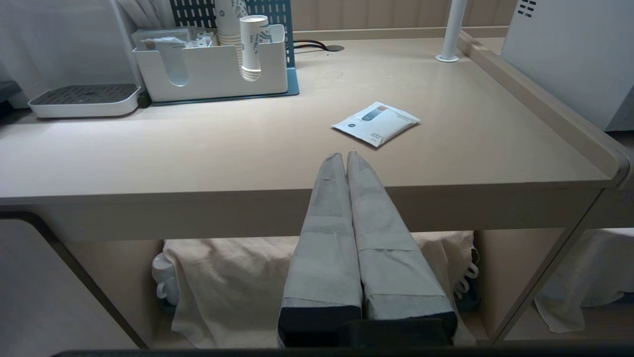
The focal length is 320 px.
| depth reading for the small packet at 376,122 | 55.5 centimetres |
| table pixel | 198,149 |
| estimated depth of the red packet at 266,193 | no red packet visible |
